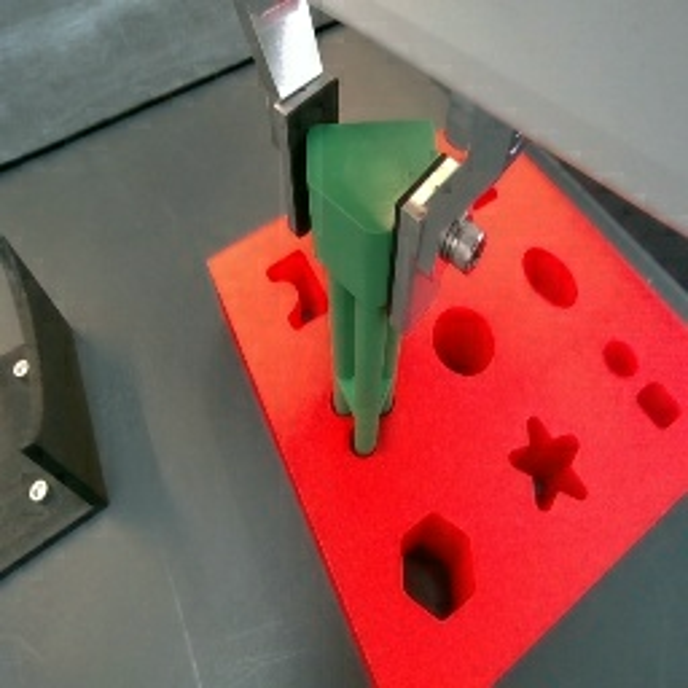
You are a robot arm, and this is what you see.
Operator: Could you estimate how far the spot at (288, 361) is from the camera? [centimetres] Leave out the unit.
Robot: 23.7
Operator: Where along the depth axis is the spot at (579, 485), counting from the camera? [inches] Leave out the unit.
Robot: 8.1
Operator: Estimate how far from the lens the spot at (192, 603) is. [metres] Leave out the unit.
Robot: 0.232
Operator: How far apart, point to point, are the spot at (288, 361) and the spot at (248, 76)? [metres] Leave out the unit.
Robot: 0.302
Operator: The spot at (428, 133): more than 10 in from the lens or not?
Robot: no
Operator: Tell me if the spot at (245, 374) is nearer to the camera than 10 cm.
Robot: no
